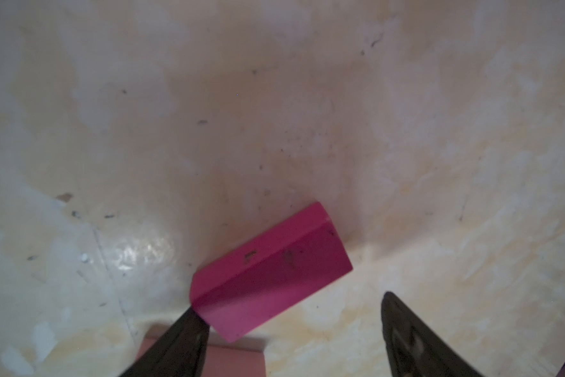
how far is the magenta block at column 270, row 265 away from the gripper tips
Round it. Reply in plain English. Measured from the fingertips, the magenta block at column 270, row 265 is 0.03 meters away.
